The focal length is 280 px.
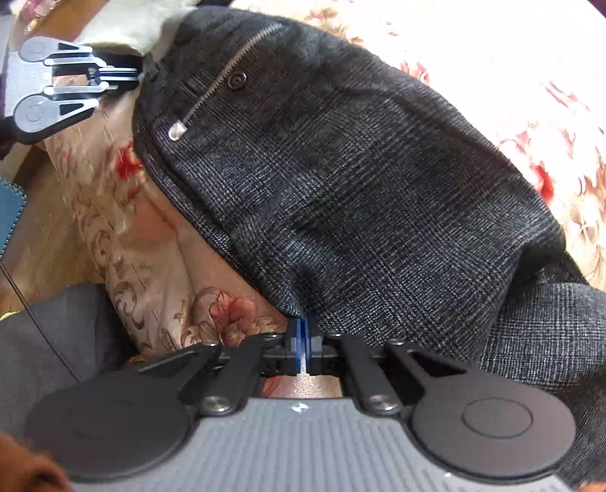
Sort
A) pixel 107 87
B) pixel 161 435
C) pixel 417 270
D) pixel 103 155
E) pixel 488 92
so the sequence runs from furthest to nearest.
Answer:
pixel 103 155, pixel 107 87, pixel 488 92, pixel 417 270, pixel 161 435

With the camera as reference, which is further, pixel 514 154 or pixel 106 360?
pixel 106 360

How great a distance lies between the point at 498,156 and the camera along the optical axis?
135mm

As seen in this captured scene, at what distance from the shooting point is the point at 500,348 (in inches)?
5.51

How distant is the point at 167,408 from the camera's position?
5.1 centimetres

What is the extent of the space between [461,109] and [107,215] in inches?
13.22

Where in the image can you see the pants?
(549, 341)

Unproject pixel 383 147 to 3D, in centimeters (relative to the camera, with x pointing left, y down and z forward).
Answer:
(-4.8, -6.0, 14.5)

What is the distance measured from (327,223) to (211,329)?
0.105 metres

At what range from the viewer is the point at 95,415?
0.044 meters

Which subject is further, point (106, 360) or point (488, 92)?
point (106, 360)

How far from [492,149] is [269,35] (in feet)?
0.576

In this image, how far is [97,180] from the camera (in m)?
0.238

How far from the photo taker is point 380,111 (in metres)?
0.143

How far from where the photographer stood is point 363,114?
147 mm

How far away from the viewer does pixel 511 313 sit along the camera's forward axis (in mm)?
143

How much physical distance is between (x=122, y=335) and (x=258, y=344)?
27.2 centimetres

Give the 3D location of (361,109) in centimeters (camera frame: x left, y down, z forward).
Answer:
(-3.7, -8.4, 14.7)
